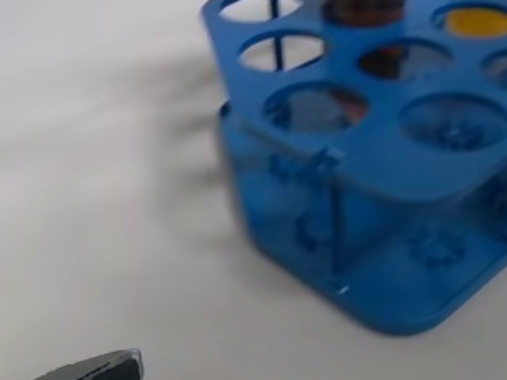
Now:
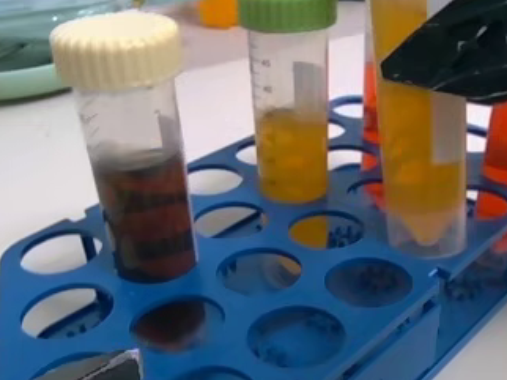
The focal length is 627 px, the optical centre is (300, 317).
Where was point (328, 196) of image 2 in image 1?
out of view
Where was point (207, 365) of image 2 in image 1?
[444, 90]
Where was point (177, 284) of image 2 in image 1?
[391, 29]
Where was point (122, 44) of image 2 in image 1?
out of view
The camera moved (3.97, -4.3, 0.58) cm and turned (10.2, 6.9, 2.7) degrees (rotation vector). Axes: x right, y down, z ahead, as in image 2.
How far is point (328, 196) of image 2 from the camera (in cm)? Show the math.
Same point in image 1: out of view, so can't triangulate
Depth by eye ~ 24.5 cm
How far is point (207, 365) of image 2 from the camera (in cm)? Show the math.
Same point in image 1: (444, 90)
Lens distortion: small
Corrected for the turn = (444, 90) rotated by (-10.2, -6.9, -2.7) degrees = (354, 209)
Shift in y = 209 - 365 = -156 px
Pixels from centre = 209 - 317 = -108 px
Depth = (focal length * move down - pixels from centre * move ahead) / shift = (627 * (-4.3) - (-108) * 0.58) / (-156) = (-2696.1 - (-62.64)) / (-156) = -2633.46 / (-156) = 16.9 cm
